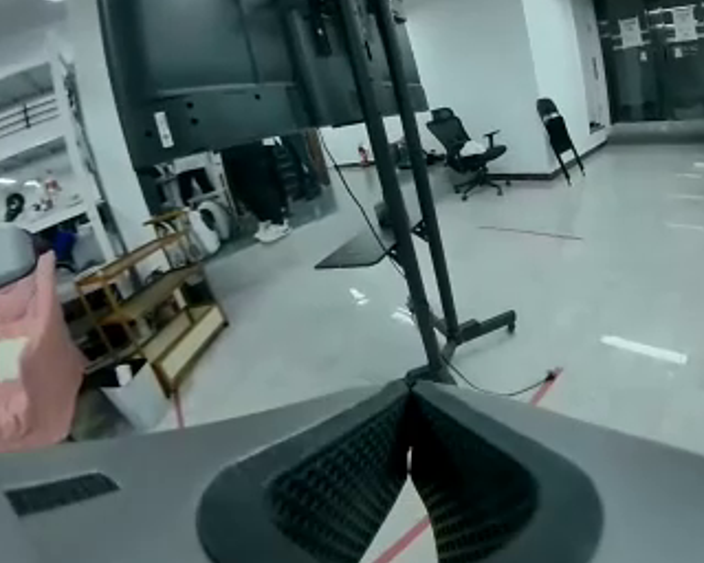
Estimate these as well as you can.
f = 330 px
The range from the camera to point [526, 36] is 247 centimeters.
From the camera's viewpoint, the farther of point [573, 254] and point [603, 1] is point [603, 1].
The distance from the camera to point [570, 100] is 307 centimeters.
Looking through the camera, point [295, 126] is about 71 centimeters away.
